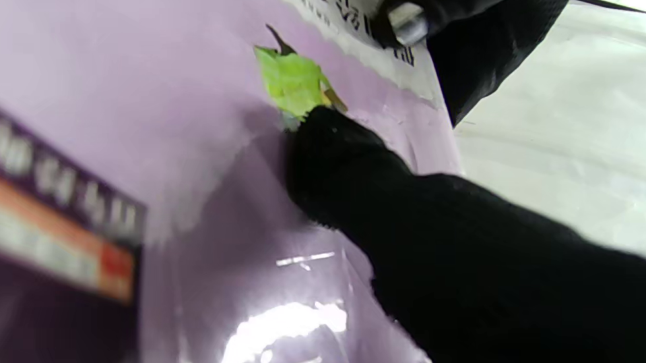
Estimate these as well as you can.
please estimate depth for pixel x=578, y=148
[A] 0.34 m [B] 0.72 m
[B]
How far is pixel x=516, y=177 away from pixel x=453, y=81?
[A] 0.26 m [B] 0.56 m
[B]
Compute the norm of the vector from pixel x=615, y=107 to pixel x=619, y=20.
[A] 0.15 m [B] 0.30 m [C] 0.21 m
[B]
How much distance separates the camera from pixel x=565, y=41?
[A] 0.88 m [B] 0.19 m [C] 0.41 m
[A]
Which one's nearer, pixel x=615, y=107 or pixel x=516, y=177?
[A] pixel x=615, y=107 [B] pixel x=516, y=177
[B]
Find the real distance, not the image one, between pixel x=578, y=148 and pixel x=567, y=104.
[A] 0.11 m [B] 0.06 m [C] 0.39 m [D] 0.21 m
[A]
Is pixel x=453, y=81 further away from the camera than pixel x=567, y=104?
[A] Yes [B] No
[B]
Compute the depth of pixel x=619, y=20 in camera coordinates.
[A] 0.94 m [B] 0.22 m [C] 0.11 m [D] 0.46 m
[A]
